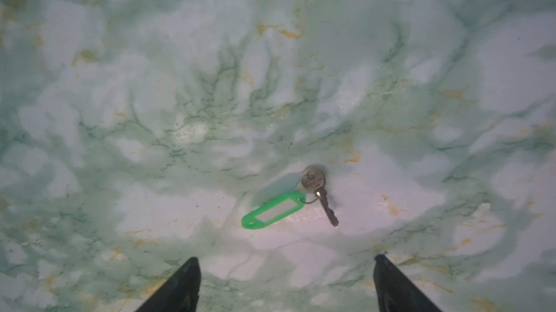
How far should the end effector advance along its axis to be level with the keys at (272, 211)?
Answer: 2.1 in
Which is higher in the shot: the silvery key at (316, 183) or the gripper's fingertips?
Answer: The silvery key at (316, 183)
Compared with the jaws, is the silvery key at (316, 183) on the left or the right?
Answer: Right
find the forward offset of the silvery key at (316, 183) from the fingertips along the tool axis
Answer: 2.1 in
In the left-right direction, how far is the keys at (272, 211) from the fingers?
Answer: Left: 0.3 in
